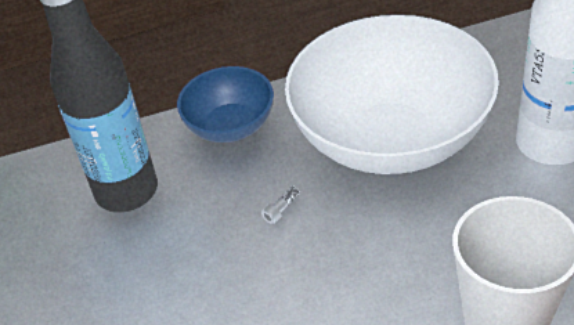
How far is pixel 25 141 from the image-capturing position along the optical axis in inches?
79.48

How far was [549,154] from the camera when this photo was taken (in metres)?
0.784

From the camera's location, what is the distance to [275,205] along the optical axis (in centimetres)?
77.3

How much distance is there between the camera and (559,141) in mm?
771

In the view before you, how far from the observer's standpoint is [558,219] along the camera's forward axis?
633 millimetres

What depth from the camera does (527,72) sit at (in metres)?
0.749

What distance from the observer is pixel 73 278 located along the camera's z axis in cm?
75.5
